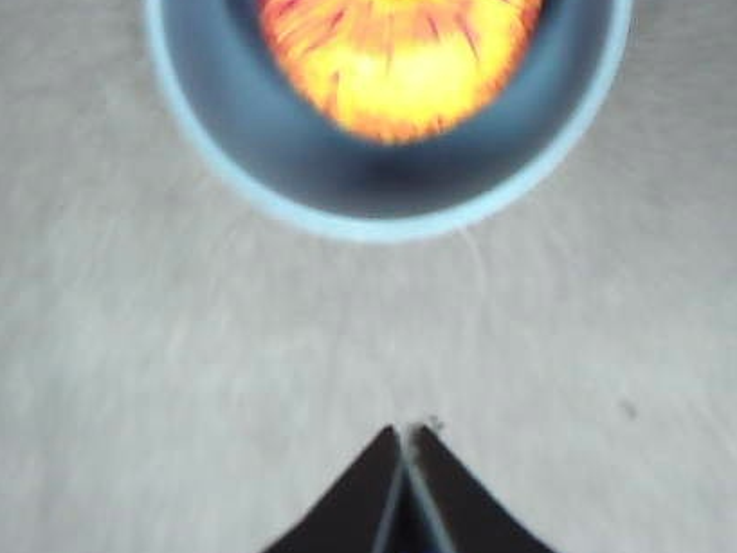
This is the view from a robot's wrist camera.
is the camera less than 20 centimetres away from the spot at pixel (x=101, y=523)
Yes or no?
No.

Check which of the spot at pixel (x=262, y=382) and the spot at pixel (x=285, y=154) is farther from the camera.
The spot at pixel (x=262, y=382).

10 centimetres: is the spot at pixel (x=635, y=384) farther than that from the camera? Yes or no?
Yes.

